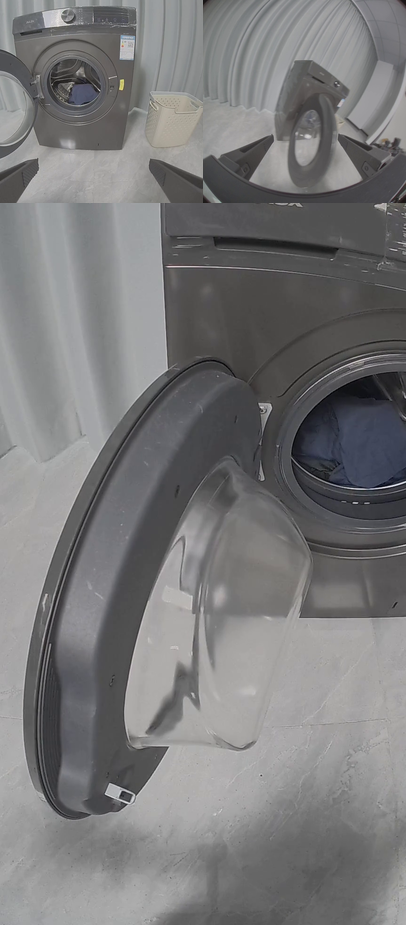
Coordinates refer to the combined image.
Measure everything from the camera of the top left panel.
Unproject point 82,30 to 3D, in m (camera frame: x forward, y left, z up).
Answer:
(0.465, 0.078, 0.306)

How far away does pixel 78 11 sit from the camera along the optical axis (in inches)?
16.90

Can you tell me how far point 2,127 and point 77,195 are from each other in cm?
97.9

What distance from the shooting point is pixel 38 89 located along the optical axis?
588 mm

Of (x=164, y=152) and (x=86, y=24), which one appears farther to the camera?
(x=164, y=152)

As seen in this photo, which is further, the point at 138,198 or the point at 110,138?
the point at 110,138

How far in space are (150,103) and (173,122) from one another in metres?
0.207

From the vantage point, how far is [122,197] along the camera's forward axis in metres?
0.511

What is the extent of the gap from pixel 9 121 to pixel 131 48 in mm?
1298

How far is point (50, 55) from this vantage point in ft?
1.702

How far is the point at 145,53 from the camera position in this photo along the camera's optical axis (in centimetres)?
107.4

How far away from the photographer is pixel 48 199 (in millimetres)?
465

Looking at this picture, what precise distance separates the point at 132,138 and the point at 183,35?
1.098 m

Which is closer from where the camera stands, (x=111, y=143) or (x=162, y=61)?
(x=111, y=143)

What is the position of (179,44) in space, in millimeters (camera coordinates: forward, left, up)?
(1006, -783, 560)

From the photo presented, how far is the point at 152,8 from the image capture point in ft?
2.843

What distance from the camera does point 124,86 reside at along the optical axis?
58.8 centimetres
